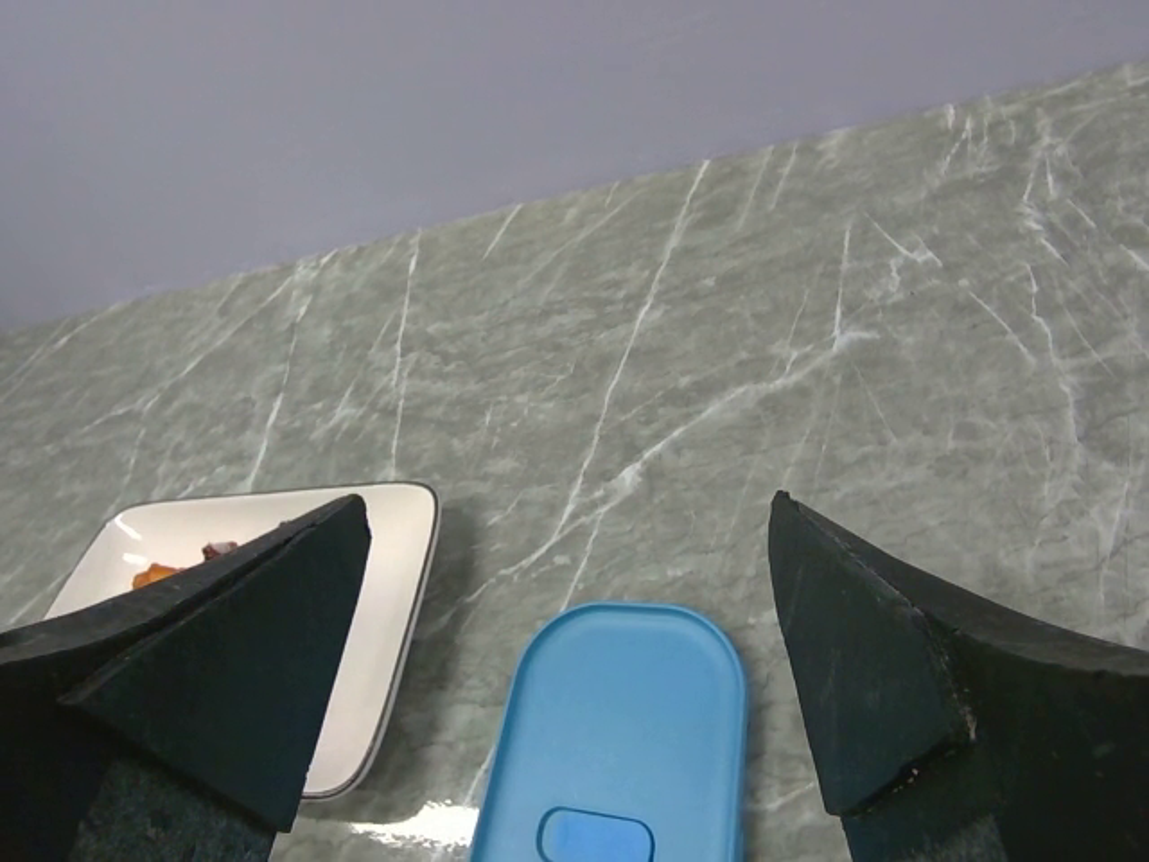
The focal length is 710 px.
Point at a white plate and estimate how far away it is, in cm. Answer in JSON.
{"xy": [149, 534], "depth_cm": 43.5}
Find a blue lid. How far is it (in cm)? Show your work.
Location: (620, 755)
Endpoints: (501, 732), (744, 732)
Apparent size = 744 − 501 = 243 px
Physical size ≈ 10.3 cm
Distance = focal length × physical size ÷ apparent size = 710 × 10.3 ÷ 243 = 30.1 cm
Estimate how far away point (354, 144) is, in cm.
54.4
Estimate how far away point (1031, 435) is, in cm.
31.0
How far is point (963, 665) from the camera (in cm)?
7.0
